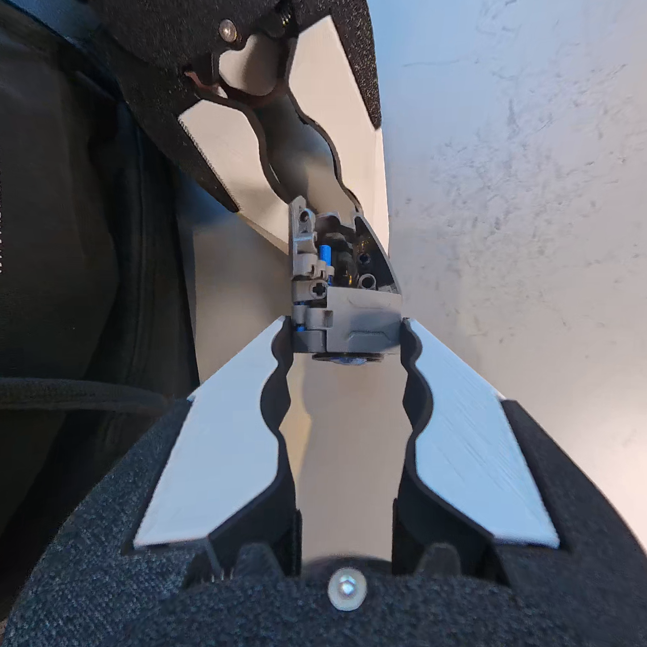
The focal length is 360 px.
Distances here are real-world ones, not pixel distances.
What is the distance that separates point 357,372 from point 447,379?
0.404 ft

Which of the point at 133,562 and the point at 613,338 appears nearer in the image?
the point at 133,562

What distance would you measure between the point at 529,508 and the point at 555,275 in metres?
0.190

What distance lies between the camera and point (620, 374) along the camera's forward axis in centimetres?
19.8

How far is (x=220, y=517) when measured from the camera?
6.3 centimetres

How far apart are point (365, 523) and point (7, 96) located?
0.847ft

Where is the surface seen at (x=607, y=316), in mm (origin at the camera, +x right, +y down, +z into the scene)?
(170, -4, 202)

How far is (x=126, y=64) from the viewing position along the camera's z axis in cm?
14.6

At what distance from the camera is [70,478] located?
0.566 ft

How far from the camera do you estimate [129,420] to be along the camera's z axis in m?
0.186

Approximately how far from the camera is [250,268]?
232mm

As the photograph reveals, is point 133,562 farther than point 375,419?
No

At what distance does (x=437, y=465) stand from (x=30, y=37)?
0.744ft

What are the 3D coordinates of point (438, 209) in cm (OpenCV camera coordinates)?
(7.1, -6.8, 22.1)

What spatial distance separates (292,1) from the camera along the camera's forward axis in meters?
0.138

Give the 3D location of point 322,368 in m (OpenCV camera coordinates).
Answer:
(0.000, 0.029, 0.221)

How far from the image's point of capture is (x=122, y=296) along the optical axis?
187mm

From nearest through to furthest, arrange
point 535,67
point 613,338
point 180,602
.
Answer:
point 180,602 → point 613,338 → point 535,67

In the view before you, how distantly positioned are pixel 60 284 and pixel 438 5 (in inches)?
10.32

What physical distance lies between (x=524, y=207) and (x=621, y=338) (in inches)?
3.83

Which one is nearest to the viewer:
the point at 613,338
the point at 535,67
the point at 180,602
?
the point at 180,602

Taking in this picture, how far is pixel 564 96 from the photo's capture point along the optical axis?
8.57 inches
